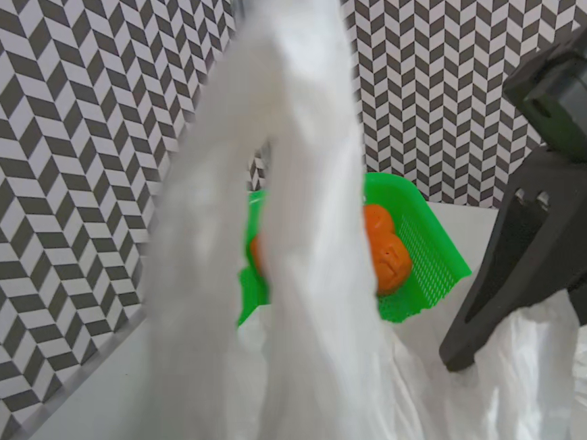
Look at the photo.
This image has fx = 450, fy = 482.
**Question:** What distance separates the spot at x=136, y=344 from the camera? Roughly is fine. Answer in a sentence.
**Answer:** The spot at x=136, y=344 lies at roughly 61 centimetres from the camera.

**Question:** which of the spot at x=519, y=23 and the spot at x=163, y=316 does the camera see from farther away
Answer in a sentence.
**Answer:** Between the spot at x=163, y=316 and the spot at x=519, y=23, the one that lies farther from the camera is the spot at x=519, y=23.

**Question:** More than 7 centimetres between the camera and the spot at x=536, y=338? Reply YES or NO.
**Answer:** YES

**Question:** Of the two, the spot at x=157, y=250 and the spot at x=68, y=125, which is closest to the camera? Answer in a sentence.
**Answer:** Looking at the spot at x=157, y=250 and the spot at x=68, y=125, the camera sits closer to the spot at x=157, y=250.

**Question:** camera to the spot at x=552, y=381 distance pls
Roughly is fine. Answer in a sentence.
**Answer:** The distance from the camera to the spot at x=552, y=381 comes out to 14 centimetres.

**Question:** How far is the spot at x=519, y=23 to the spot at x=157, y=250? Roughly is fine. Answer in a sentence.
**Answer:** The direct distance between the spot at x=519, y=23 and the spot at x=157, y=250 works out to 69 centimetres.

